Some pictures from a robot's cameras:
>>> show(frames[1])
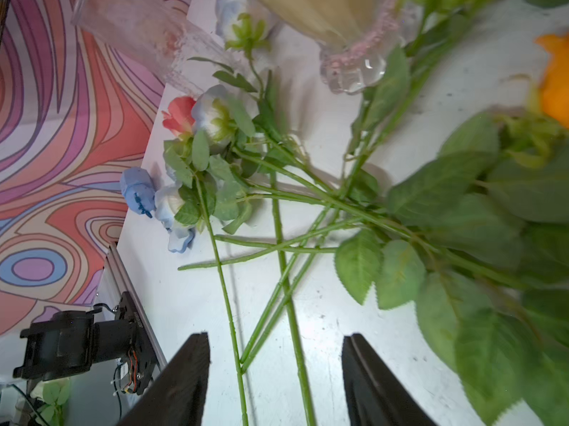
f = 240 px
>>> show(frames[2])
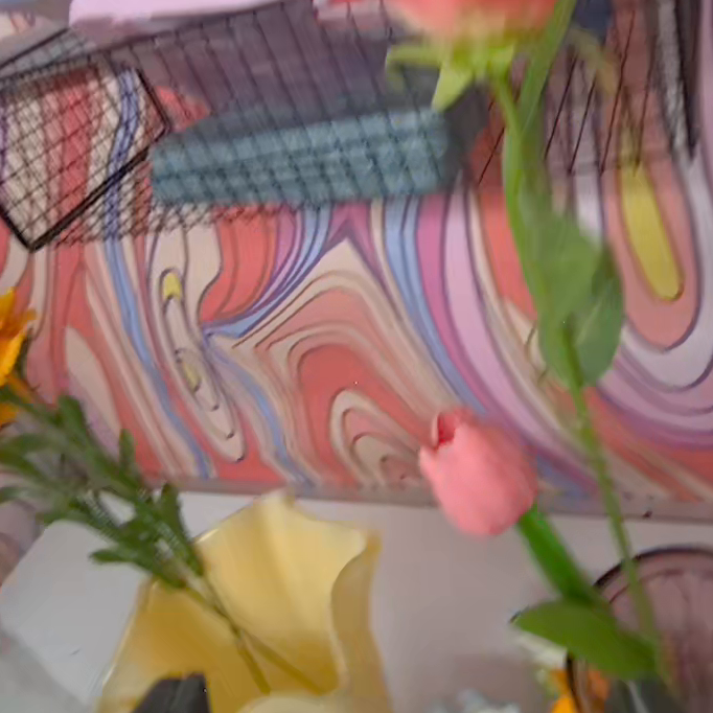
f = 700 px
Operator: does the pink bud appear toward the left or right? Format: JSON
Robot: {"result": "right"}
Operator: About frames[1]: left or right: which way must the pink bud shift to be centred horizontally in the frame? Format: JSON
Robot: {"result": "right"}
